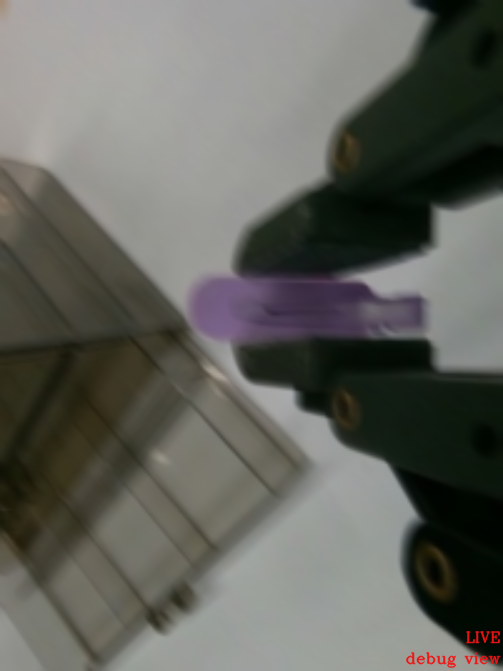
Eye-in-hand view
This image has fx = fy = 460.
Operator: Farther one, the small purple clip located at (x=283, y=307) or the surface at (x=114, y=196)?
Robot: The surface at (x=114, y=196).
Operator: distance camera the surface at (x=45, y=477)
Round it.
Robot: 11 inches.
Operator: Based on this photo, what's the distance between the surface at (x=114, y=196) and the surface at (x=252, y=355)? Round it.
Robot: 7 inches.
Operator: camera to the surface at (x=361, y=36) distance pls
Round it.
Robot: 7 inches.
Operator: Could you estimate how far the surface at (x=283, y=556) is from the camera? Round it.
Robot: 9 inches.
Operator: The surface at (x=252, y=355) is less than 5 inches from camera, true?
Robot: Yes.
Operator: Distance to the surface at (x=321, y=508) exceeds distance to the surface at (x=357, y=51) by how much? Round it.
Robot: 1 inch.
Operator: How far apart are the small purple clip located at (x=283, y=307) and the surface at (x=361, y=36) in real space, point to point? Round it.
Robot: 5 inches.
